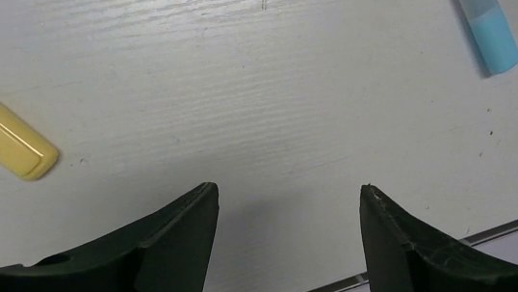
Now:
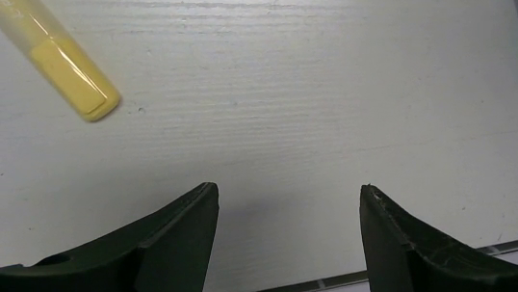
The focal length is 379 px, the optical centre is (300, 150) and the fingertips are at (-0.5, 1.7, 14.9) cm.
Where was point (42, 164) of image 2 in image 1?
out of view
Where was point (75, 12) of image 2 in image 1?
out of view
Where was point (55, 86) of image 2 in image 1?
out of view
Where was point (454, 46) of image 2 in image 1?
[396, 50]
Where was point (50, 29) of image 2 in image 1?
out of view
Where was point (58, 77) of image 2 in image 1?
out of view
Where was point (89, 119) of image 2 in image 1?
[29, 178]
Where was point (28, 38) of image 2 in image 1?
out of view
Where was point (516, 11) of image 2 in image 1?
[453, 7]
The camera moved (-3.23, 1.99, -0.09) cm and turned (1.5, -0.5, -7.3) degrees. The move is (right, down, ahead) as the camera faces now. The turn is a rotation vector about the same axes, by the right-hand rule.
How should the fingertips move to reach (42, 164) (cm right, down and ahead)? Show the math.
In image 1: out of view, so can't triangulate
Estimated depth ≈ 21.7 cm
Right of the camera ≈ -15.0 cm
Down from the camera ≈ 0.8 cm
Offset = (right, down, depth) − fingertips = (-15.0, 0.8, 21.7) − (-0.5, 1.7, 14.9) = (-14.5, -0.9, 6.8) cm
If I closed now, would that point be between the fingertips? no
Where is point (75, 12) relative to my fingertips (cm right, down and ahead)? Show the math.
In image 1: out of view, so can't triangulate
Estimated depth ≈ 20.6 cm
Right of the camera ≈ -12.4 cm
Down from the camera ≈ -7.6 cm
Offset = (right, down, depth) − fingertips = (-12.4, -7.6, 20.6) − (-0.5, 1.7, 14.9) = (-11.9, -9.3, 5.7) cm
If I closed now, would that point be between the fingertips? no
